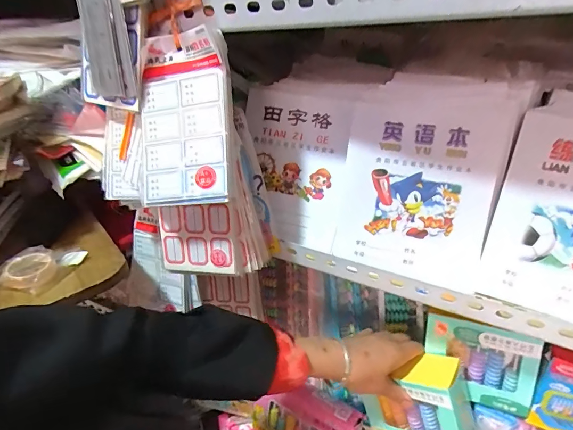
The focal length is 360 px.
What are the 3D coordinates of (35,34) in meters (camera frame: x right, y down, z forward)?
(-0.398, -0.286, 0.573)

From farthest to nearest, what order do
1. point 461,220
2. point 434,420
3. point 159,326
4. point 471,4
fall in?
point 434,420 → point 461,220 → point 159,326 → point 471,4

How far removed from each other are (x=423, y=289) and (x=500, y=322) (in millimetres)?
74

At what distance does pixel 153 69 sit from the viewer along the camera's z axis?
0.363m

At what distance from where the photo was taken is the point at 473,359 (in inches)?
18.38

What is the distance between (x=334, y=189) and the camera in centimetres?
44.0

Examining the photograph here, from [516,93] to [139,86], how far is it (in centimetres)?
37.9

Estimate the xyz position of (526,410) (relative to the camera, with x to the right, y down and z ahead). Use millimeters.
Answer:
(288, 235, 433)

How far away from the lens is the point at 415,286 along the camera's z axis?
1.223 feet

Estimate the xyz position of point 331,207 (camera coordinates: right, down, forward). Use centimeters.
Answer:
(5.5, -0.9, 43.9)

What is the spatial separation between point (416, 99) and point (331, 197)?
14.4 cm

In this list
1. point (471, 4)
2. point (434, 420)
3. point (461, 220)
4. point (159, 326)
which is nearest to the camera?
point (471, 4)

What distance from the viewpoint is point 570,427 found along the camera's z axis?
0.412 metres

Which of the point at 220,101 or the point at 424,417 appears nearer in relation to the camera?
the point at 220,101

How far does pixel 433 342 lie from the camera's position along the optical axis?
466mm

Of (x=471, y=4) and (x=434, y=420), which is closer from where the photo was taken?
(x=471, y=4)

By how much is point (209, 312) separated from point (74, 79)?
0.393 m

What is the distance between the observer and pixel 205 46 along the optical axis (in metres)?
0.341

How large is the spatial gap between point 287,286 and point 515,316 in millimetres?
313

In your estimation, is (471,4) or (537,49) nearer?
(471,4)

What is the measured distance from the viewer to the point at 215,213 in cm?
38.9

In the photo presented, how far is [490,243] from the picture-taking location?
0.378 m

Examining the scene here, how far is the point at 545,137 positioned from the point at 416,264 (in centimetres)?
17.9
